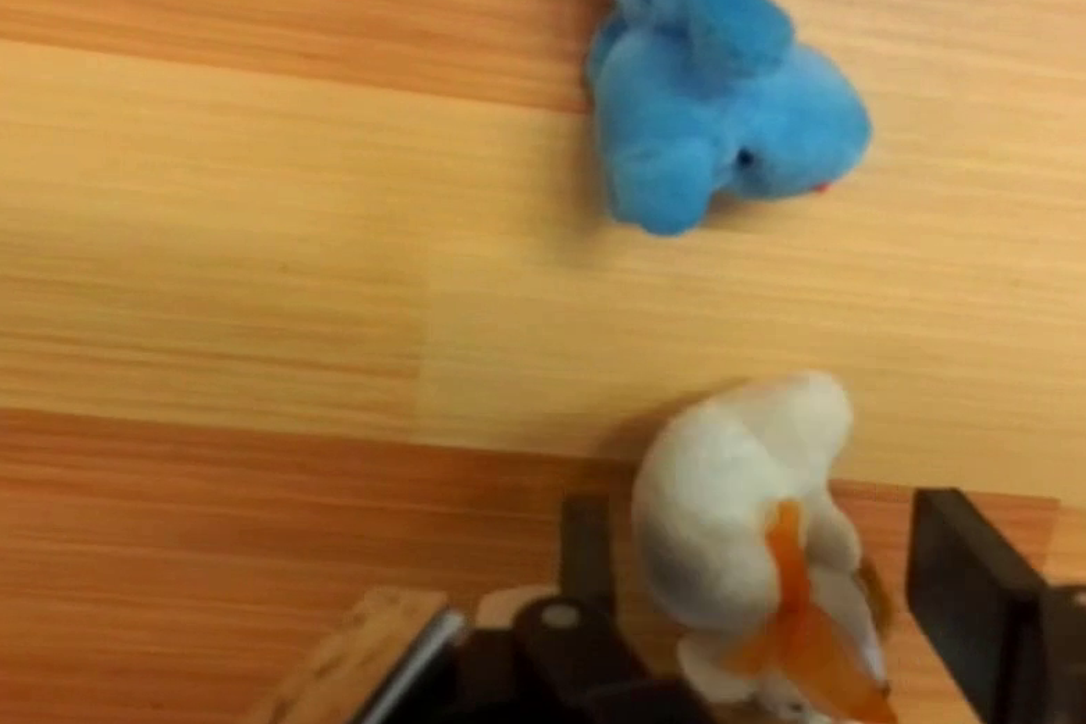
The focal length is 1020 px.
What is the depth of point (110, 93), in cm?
17.6
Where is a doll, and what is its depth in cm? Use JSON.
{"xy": [712, 502], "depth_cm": 17.3}
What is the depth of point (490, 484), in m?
0.20
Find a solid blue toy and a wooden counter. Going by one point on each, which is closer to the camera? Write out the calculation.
Solid blue toy: at (722, 97), depth ≈ 15.1 cm
Wooden counter: at (138, 321), depth ≈ 18.7 cm
Comparison: 15.1 < 18.7
Answer: solid blue toy
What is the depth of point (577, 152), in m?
0.19
